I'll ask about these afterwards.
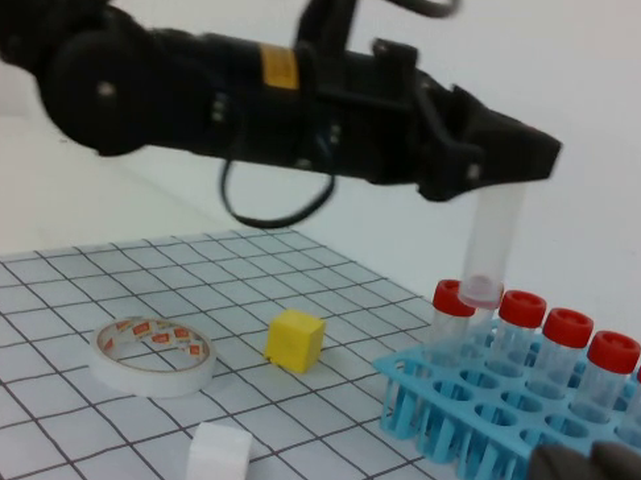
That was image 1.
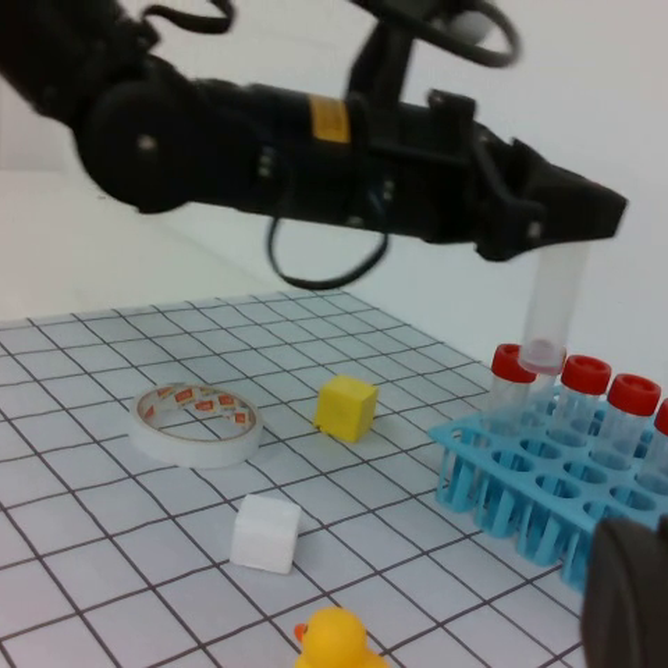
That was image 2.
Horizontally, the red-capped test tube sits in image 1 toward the right.
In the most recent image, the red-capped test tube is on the right.
